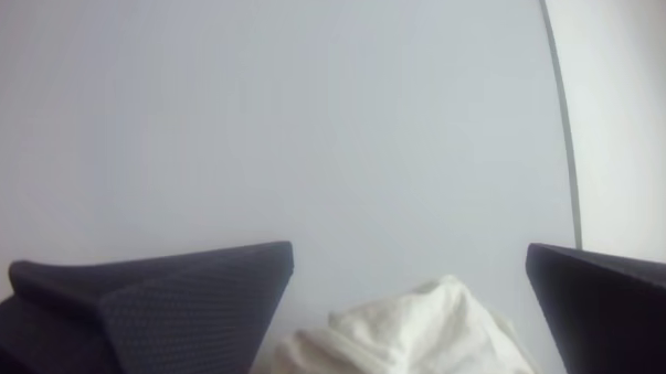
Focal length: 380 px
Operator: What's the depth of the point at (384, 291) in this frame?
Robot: about 69.2 cm
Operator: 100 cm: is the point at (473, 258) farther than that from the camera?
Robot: no
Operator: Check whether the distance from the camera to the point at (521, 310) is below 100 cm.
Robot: yes
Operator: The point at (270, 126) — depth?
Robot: about 69.1 cm
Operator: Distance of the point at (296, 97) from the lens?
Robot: about 69.5 cm
